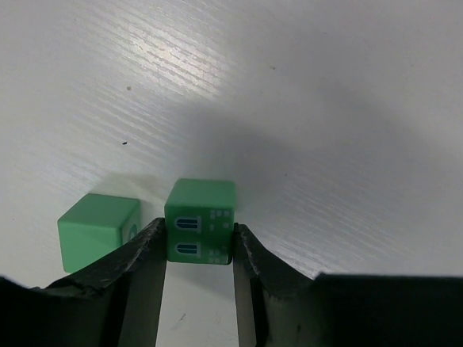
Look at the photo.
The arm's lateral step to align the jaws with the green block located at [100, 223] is 4.5 cm left.
